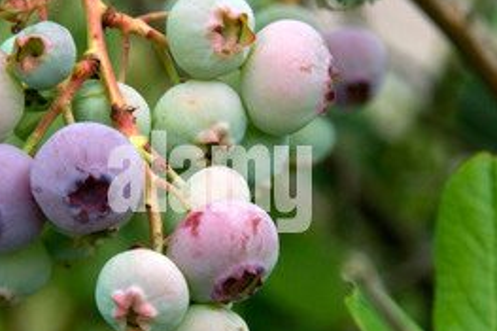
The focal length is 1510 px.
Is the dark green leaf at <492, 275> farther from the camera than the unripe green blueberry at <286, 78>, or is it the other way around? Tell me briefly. Probably the dark green leaf.
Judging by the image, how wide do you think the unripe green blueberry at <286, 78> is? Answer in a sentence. I'd say 1.2 cm.
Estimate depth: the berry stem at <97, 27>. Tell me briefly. Approximately 16.2 cm.
